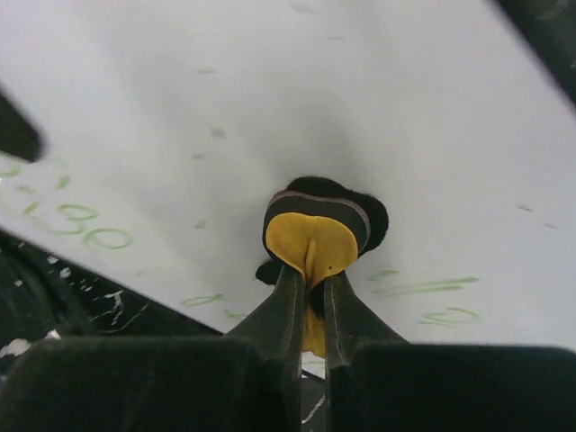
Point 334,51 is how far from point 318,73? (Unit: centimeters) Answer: 0.7 cm
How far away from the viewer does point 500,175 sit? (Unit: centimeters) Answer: 11.4 cm
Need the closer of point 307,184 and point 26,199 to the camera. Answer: Point 307,184
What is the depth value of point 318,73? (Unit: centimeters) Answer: 10.3 cm
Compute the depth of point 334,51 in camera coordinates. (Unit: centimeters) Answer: 9.8 cm
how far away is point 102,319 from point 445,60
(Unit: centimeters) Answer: 29.1 cm
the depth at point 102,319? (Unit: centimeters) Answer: 29.6 cm
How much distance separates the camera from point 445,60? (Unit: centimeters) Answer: 9.4 cm
